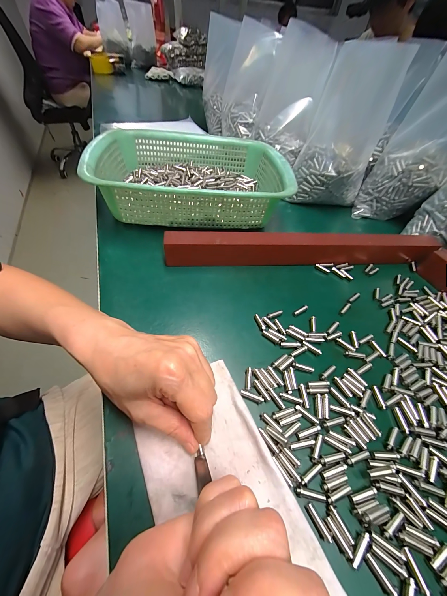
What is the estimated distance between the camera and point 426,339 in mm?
259

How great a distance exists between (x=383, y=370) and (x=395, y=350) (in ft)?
0.108

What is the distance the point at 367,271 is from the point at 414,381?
161 millimetres

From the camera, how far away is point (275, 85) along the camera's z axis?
43.4 cm

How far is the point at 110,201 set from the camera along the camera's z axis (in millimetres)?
296

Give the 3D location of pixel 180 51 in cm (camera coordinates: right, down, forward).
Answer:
(-20.2, -115.9, 105.4)

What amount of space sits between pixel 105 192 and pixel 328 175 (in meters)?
0.354

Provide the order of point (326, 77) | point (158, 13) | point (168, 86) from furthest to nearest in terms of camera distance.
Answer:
point (158, 13)
point (168, 86)
point (326, 77)

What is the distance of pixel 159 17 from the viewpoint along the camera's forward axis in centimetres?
118.3

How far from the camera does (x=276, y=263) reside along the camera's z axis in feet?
1.043

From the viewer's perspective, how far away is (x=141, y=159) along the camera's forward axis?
42.9 centimetres

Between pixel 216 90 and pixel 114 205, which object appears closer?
pixel 114 205

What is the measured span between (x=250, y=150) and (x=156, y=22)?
58.14 inches

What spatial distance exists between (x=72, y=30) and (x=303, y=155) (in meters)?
1.902

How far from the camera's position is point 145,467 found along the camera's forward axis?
16.1 cm

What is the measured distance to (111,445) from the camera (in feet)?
0.561

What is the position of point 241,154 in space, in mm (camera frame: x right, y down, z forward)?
(36, -281, 436)

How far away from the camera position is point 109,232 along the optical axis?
0.341 metres

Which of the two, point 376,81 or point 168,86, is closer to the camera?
point 376,81

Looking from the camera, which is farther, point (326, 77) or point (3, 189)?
point (3, 189)

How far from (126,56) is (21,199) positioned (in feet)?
3.738

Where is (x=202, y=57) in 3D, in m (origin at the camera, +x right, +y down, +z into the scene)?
(-0.101, -1.151, 1.069)

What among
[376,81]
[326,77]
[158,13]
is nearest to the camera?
[376,81]
